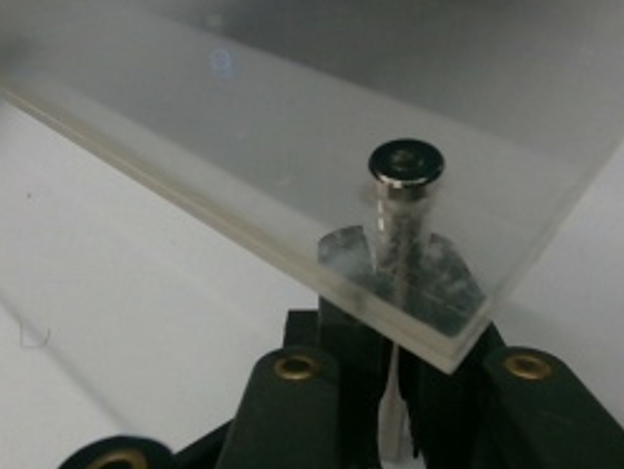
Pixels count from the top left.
[request] the depth at the spot at (572, 337)?
[reply] 11.2cm
[request] So how far away from us is the spot at (104, 259) in this picture?
[reply] 15.5cm
[request] Distance from the spot at (104, 259) to the spot at (28, 457)?
[reply] 5.4cm
[request] Estimate the distance from the camera to the spot at (28, 457).
[reply] 12.5cm
